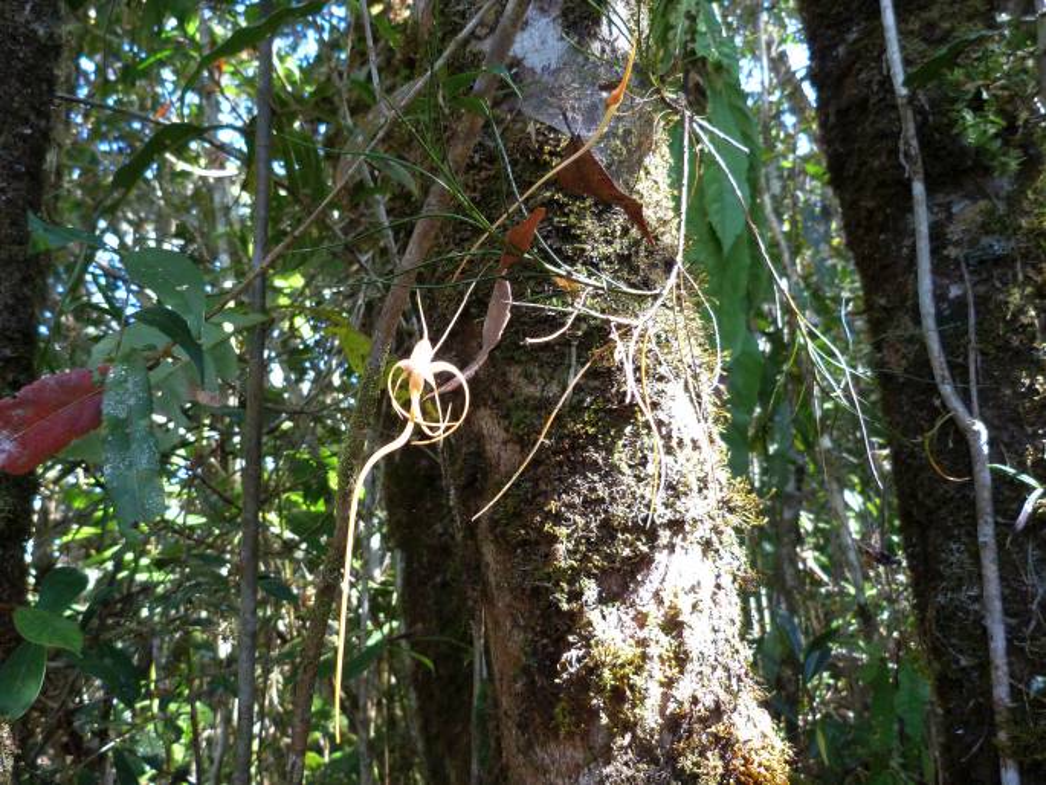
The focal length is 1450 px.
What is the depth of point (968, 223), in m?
1.267
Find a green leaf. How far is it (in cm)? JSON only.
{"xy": [132, 443], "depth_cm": 86.3}
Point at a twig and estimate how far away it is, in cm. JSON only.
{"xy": [539, 439], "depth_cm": 83.6}
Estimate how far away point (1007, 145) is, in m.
1.276
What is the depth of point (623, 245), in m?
0.911
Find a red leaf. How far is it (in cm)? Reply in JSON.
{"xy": [599, 185], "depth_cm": 86.6}
